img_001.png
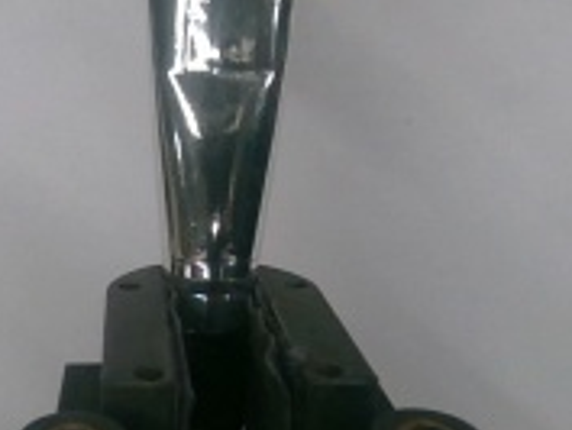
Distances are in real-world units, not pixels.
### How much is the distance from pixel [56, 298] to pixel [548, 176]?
~13.3 centimeters

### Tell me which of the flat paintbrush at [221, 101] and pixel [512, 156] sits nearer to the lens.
The flat paintbrush at [221, 101]

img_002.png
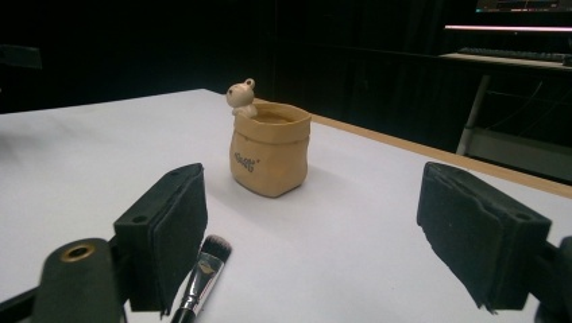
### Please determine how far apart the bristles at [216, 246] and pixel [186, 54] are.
~112.5 centimeters

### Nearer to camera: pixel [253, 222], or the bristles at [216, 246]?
The bristles at [216, 246]

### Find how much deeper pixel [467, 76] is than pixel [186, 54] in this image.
~61.9 centimeters

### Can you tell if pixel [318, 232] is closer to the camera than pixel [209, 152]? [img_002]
Yes

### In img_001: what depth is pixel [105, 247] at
~17.7 centimeters

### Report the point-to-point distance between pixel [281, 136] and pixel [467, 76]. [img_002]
~195.6 centimeters

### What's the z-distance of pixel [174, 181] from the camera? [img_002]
~8.3 centimeters

